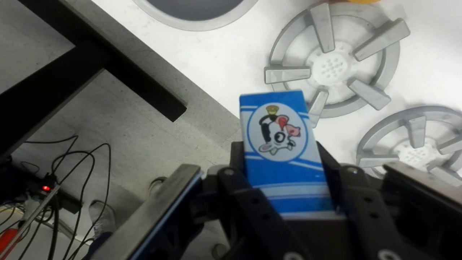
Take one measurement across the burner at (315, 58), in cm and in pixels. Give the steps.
Physical size ≈ 13.3 cm
Endpoints: (273, 46), (390, 80)
Size in the image = √((390 - 273)² + (80 - 46)²) = 122 px
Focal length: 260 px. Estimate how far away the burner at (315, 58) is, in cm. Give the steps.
Depth = focal length × physical size / size in the image = 260 × 13.3 / 122 = 28.3 cm
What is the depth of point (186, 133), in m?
0.980
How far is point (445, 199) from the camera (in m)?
0.101
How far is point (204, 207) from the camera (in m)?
0.117
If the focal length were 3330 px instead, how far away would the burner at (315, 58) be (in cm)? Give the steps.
Depth = focal length × physical size / size in the image = 3330 × 13.3 / 122 = 363.0 cm
